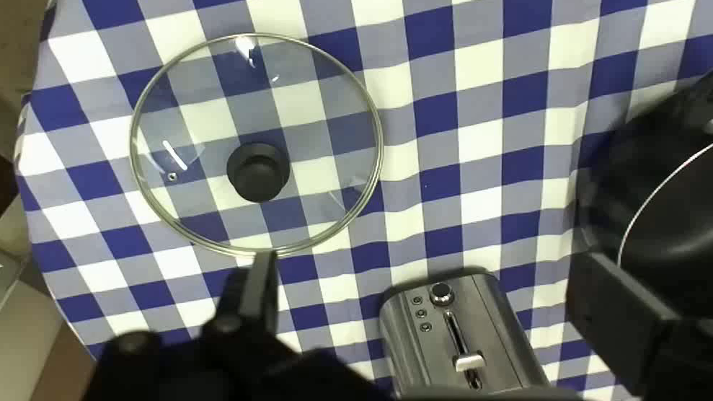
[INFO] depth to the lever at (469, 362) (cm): 52
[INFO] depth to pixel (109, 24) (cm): 44
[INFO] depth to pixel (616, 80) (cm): 53
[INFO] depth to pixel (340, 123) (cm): 52
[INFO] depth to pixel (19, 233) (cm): 141
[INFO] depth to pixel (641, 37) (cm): 51
